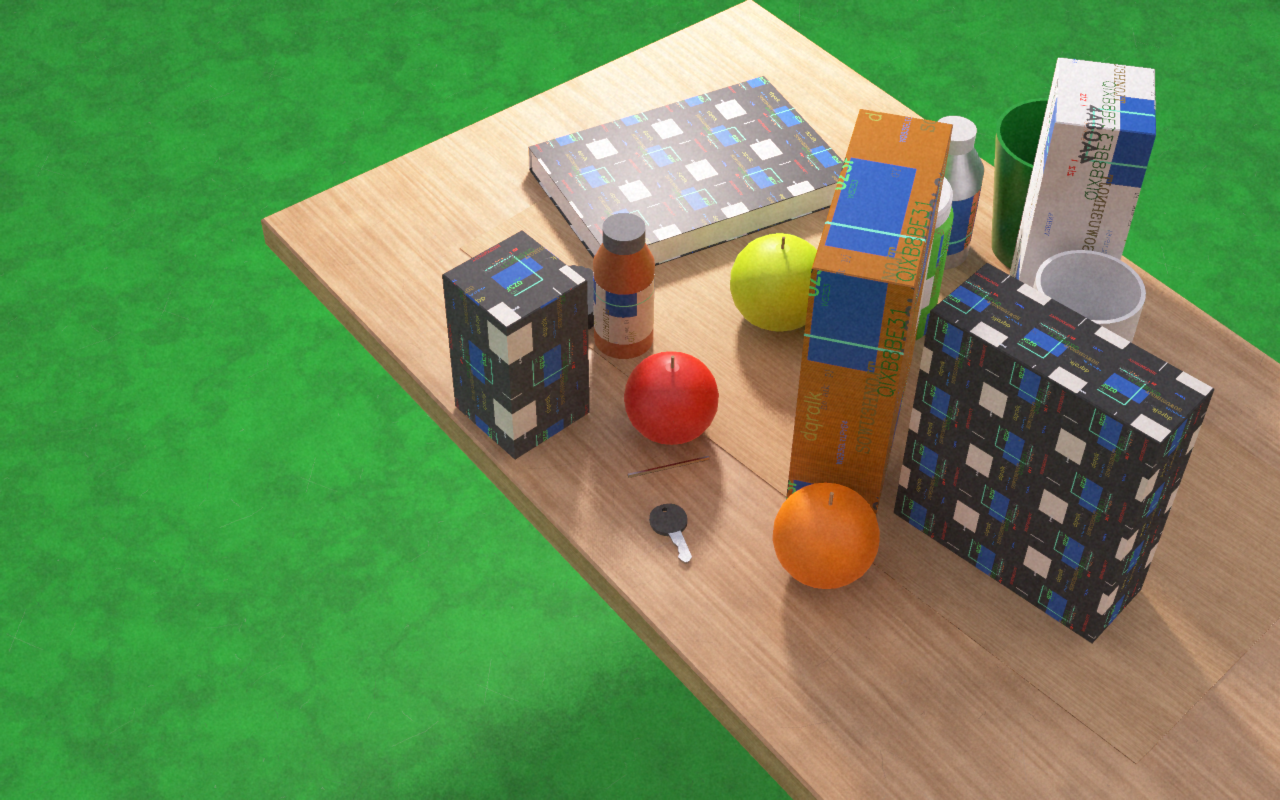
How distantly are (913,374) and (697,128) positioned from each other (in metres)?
0.30

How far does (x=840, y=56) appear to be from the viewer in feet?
8.53

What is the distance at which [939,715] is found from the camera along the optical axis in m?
1.04

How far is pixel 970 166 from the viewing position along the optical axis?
4.120 ft

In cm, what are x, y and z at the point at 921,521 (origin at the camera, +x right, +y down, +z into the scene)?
(18.6, 8.0, 112.9)

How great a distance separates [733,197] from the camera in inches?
52.54

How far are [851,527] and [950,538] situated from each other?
0.09m

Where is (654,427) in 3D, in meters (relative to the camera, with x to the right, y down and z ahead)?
(0.010, 0.019, 1.155)

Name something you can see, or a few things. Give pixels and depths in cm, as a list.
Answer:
- book (691, 170): 135.7 cm

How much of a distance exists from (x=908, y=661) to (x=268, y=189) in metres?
1.54

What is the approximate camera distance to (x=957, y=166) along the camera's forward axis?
125.2 centimetres

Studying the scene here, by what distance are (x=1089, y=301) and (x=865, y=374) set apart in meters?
0.24

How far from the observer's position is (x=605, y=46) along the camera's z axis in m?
2.61

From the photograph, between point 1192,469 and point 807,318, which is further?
point 1192,469

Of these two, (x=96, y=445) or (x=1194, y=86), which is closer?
(x=96, y=445)

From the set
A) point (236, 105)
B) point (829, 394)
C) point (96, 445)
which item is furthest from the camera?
point (236, 105)

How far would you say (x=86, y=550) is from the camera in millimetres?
1929

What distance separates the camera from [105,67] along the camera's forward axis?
2.56m
